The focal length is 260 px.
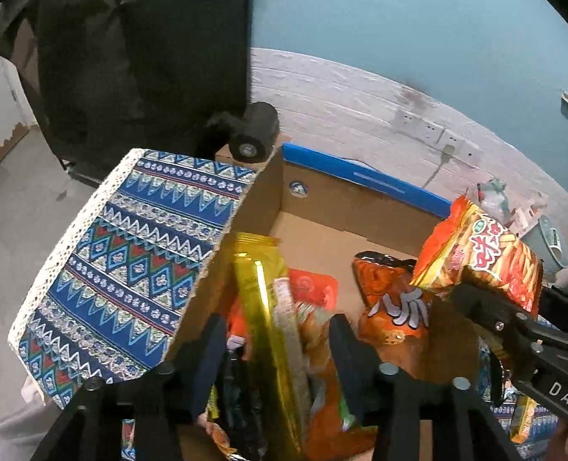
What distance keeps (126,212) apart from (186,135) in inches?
14.57

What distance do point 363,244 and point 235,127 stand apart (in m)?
0.594

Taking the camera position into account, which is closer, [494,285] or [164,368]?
[164,368]

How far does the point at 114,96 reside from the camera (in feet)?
1.271

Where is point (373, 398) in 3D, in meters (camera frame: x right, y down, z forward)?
(0.028, 0.051, 0.063)

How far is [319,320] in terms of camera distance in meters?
0.207

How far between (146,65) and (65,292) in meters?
0.431

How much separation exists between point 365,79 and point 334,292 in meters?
0.707

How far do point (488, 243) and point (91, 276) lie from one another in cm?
40.9

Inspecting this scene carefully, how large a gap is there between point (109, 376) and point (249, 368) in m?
0.174

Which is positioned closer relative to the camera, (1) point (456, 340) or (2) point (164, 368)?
(2) point (164, 368)

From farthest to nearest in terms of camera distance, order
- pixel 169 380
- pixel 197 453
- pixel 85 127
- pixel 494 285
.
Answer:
pixel 85 127 → pixel 197 453 → pixel 494 285 → pixel 169 380

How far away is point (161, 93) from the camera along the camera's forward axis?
45.9 cm

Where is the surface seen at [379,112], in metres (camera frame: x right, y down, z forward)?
(0.317, -0.396, 0.749)

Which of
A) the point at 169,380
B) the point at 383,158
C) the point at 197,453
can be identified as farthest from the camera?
the point at 383,158

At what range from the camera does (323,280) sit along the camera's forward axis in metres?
0.283

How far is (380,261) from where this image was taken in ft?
0.890

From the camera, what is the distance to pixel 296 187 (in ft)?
1.027

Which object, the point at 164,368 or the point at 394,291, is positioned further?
the point at 394,291

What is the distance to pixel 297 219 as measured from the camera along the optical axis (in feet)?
1.144

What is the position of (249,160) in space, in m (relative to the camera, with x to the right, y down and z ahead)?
(-0.108, -0.222, 0.791)

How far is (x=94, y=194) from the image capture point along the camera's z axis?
0.337 meters

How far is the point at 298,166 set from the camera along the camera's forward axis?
28.6cm
